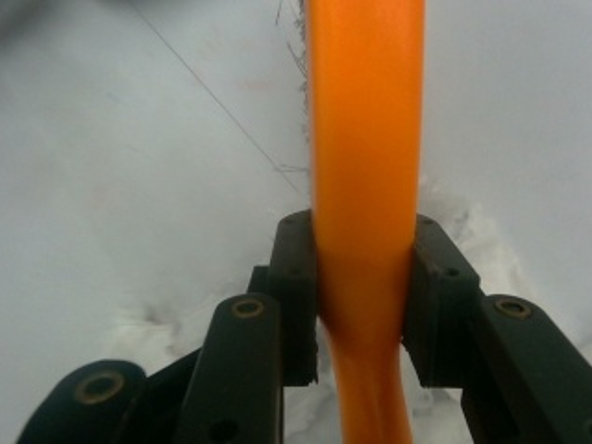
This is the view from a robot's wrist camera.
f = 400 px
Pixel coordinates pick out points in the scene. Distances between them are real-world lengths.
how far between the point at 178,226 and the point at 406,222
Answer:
approx. 14.2 cm
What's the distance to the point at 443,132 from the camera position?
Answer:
approx. 16.9 cm
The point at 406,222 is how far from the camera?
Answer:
approx. 8.4 cm
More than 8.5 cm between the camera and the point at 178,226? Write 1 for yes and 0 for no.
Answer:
1
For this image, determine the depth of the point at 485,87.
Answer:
approx. 16.7 cm
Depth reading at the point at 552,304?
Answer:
approx. 14.5 cm
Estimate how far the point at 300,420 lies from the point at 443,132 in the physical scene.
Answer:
approx. 13.4 cm
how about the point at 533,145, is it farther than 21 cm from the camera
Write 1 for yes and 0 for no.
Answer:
0
